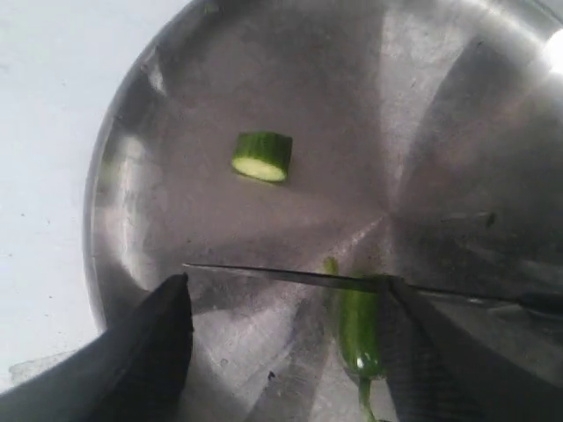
TCP lateral offset to the vegetable at pixel (x=357, y=327):
27 mm to the right
the vegetable at pixel (x=357, y=327) height off gripper centerline, wrist view:
31 mm down
